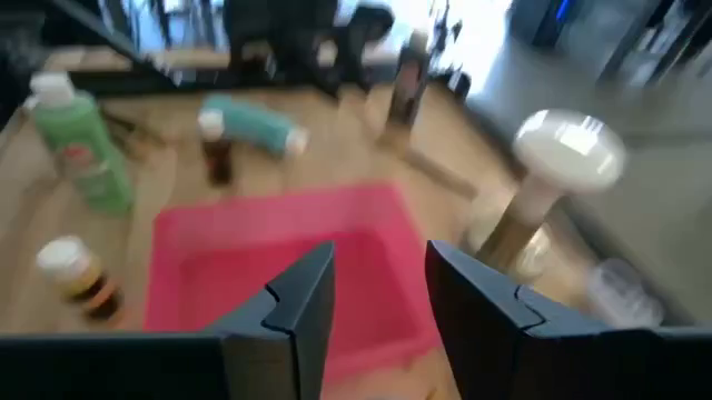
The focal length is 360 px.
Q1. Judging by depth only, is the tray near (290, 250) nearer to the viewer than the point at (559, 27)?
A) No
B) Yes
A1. B)

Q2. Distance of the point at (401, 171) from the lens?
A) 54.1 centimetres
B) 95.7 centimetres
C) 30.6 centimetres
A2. A)

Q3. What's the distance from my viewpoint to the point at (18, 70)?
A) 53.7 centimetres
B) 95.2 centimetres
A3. A)

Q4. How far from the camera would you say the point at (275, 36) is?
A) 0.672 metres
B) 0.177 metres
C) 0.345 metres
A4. C)

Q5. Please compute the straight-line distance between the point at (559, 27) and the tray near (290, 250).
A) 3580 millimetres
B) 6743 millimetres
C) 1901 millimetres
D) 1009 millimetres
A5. A)

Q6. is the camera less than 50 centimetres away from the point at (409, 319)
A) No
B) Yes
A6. B)

